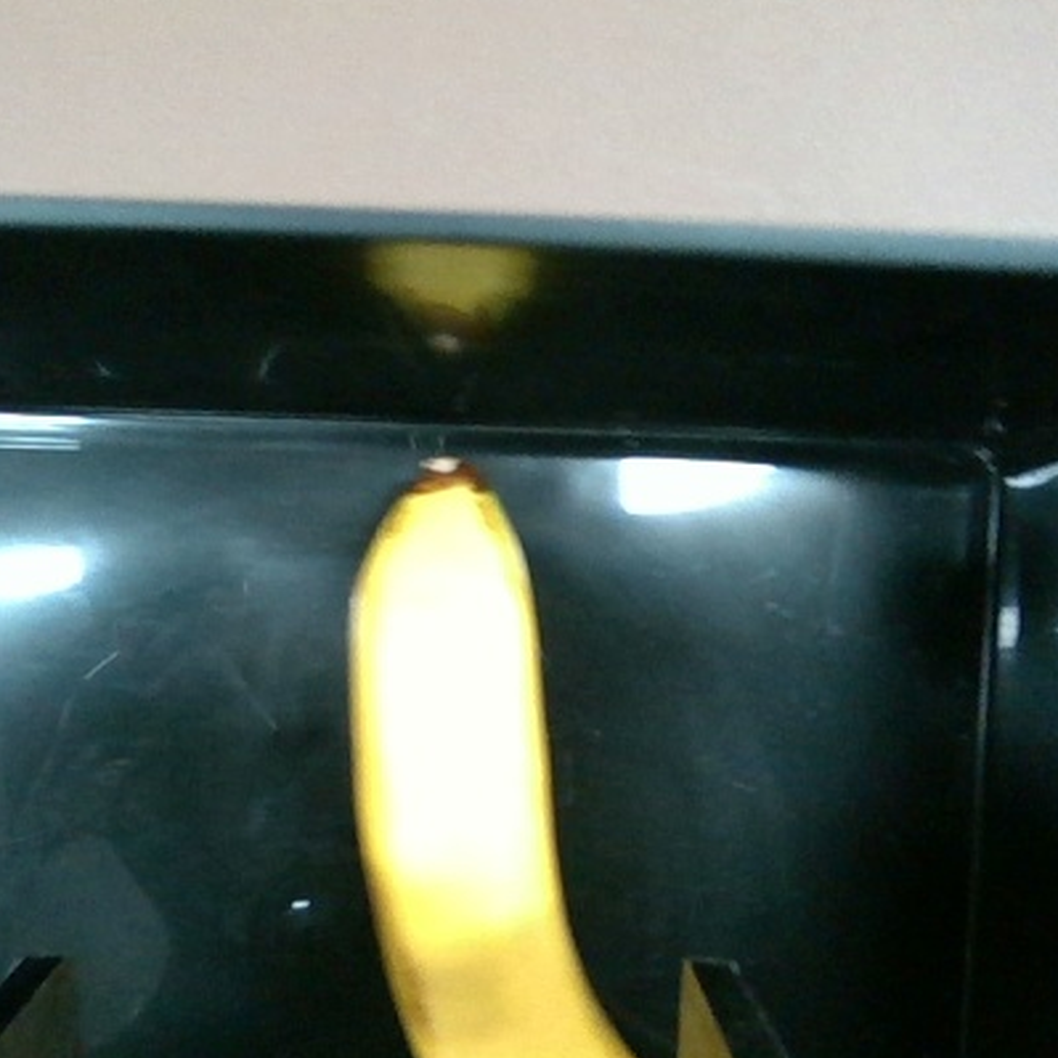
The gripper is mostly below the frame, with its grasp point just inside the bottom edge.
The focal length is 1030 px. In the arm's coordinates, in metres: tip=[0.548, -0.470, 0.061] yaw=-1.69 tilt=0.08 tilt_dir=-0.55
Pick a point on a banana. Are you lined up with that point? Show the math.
Banana: at (449, 780)
Where the gripper would land: (384, 958)
Error right in the image ≈ 0.013 m
Error up in the image ≈ 0.034 m
Image right, in the arm's axes = (cos(yaw), sin(yaw)) = (cos(-1.69), sin(-1.69)) = (-0.119, -0.993)
Image up, in the arm's axes = (-sin(yaw), cos(yaw)) = (0.993, -0.119)
Move = error right * image right + error up * image up = 0.013 * (-0.119, -0.993) + 0.034 * (0.993, -0.119) = (0.032, -0.017) m
Goal = tip + move = (0.548, -0.470) + (0.032, -0.017) = (0.580, -0.487) m
Length of the move = sqrt(0.032^2 + (-0.017)^2) = 0.036 m
Lined up (within 0.02 m)? 0.036 >= 0.02, so no
